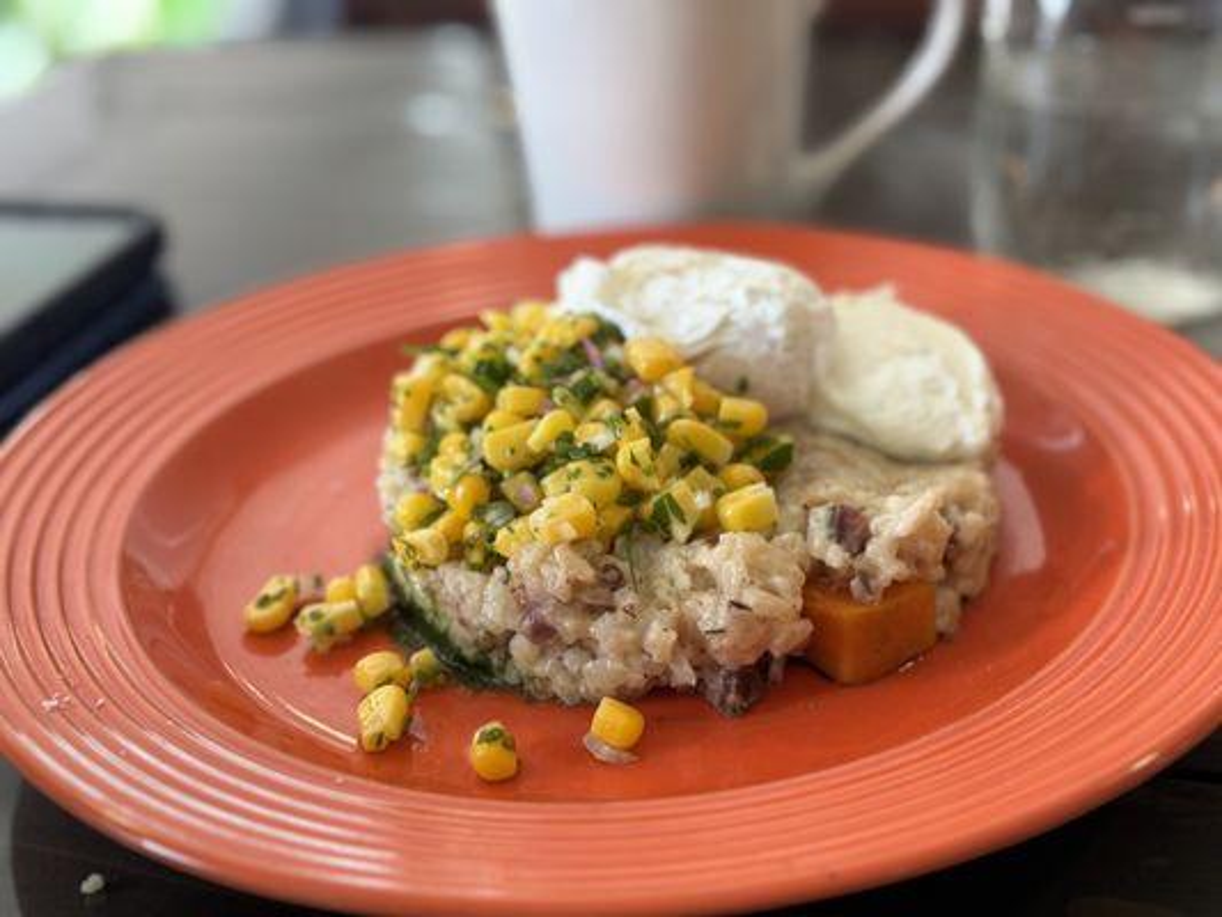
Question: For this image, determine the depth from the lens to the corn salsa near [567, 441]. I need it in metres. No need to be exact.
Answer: 0.48 metres

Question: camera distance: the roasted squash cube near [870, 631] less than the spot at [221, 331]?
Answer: yes

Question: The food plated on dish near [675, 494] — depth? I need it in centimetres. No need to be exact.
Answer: 46 centimetres

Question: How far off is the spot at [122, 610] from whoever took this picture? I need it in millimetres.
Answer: 476 millimetres

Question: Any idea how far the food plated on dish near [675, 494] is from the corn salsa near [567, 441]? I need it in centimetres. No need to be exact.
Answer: 3 centimetres

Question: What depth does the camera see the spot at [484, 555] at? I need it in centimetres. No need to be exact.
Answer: 47 centimetres

